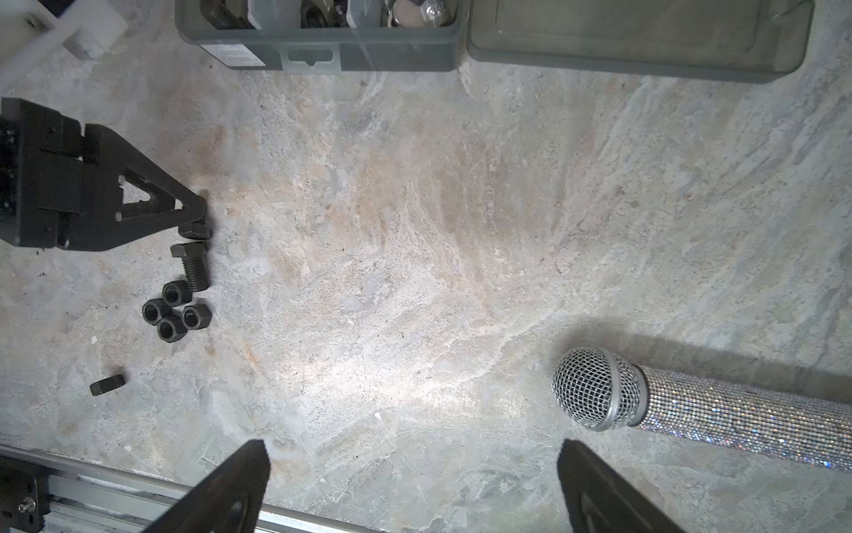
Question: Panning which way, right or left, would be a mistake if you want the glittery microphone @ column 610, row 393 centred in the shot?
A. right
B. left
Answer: B

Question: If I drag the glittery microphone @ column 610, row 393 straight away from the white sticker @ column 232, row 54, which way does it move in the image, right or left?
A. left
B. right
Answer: B

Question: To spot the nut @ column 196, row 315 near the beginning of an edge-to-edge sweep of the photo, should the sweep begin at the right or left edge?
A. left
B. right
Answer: A

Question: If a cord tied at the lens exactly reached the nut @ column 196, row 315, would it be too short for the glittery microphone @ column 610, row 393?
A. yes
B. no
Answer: B

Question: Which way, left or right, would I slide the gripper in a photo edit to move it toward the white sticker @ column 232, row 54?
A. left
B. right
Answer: A

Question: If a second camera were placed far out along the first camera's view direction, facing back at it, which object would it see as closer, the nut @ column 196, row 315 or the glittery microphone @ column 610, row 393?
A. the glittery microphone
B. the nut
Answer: B

